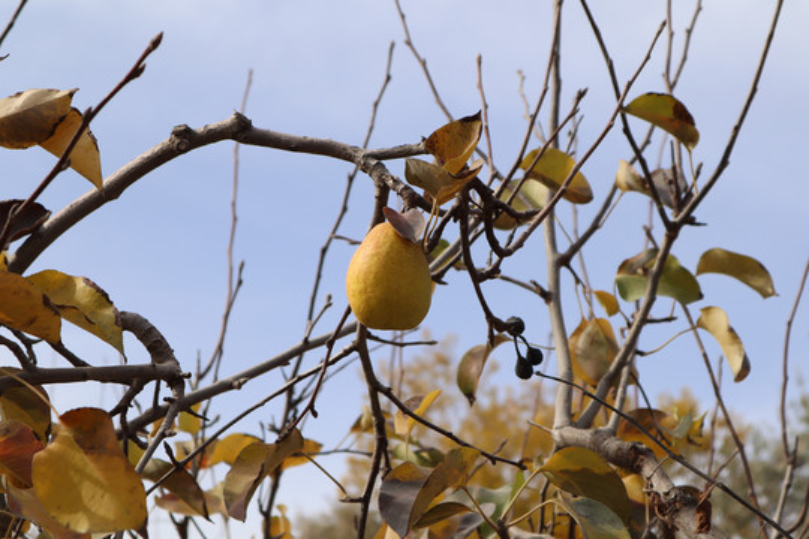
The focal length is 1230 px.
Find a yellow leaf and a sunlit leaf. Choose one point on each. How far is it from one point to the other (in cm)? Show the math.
Yellow leaf: pixel (81, 304), depth ≈ 94.6 cm
Sunlit leaf: pixel (89, 476), depth ≈ 81.0 cm
Difference across the image ≈ 11.7 cm
Depth difference = 94.6 - 81.0 = 13.6 cm
Total distance = √(difference across the image² + depth difference²) = √(11.7² + 13.6²) = 17.9 cm
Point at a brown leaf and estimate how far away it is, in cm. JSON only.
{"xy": [255, 470], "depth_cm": 97.2}
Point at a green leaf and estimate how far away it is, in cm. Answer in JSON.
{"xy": [588, 478], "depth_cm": 101.3}
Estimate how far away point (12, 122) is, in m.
0.90
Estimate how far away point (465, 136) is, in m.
0.87
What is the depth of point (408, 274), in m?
0.85
